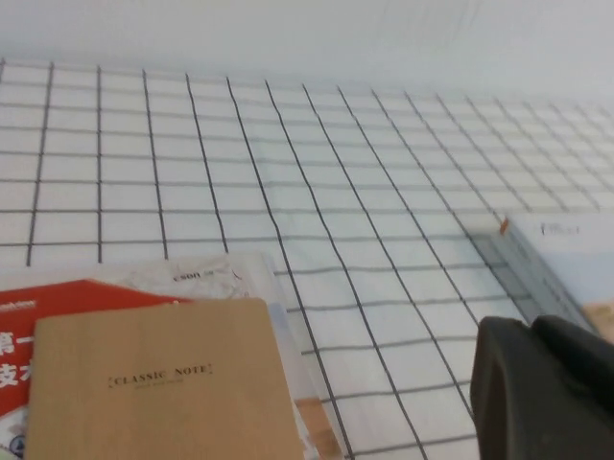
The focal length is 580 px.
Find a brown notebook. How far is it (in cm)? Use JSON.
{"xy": [165, 382], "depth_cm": 33.1}
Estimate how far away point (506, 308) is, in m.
0.489
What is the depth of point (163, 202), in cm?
50.0
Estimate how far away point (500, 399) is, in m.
0.099
